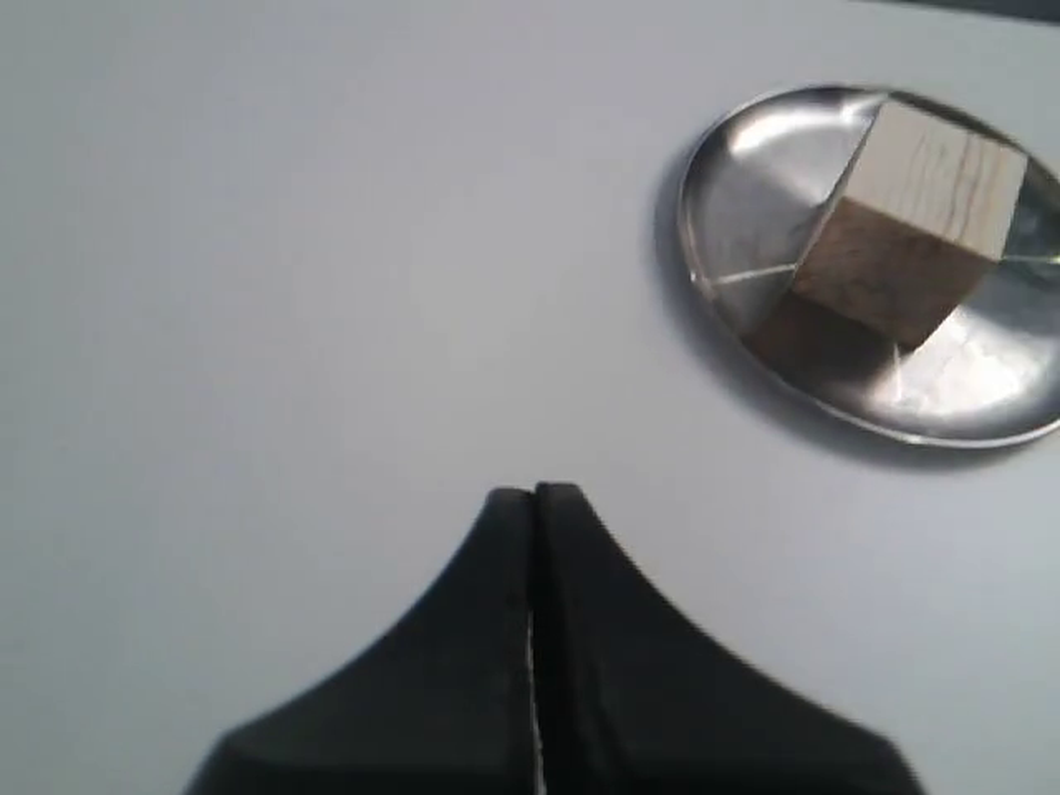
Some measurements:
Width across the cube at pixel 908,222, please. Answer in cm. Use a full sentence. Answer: A gripper closing on the cube at pixel 908,222 needs an opening of about 8.0 cm.
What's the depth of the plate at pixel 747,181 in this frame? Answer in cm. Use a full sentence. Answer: From the lens, the plate at pixel 747,181 is about 50.6 cm away.
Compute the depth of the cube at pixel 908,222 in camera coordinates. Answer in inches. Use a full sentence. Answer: Measured from the camera, the cube at pixel 908,222 is 15.8 in away.
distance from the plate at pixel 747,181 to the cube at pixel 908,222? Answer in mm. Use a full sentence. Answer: A straight line from the plate at pixel 747,181 to the cube at pixel 908,222 would be 124 mm long.
